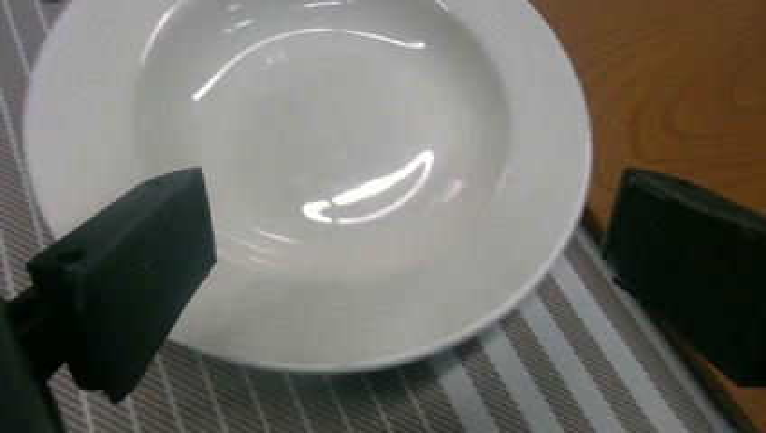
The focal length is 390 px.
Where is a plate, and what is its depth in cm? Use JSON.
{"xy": [344, 163], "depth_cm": 17.4}
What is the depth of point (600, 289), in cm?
17.4
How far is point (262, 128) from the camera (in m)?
0.175
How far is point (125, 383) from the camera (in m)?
0.062
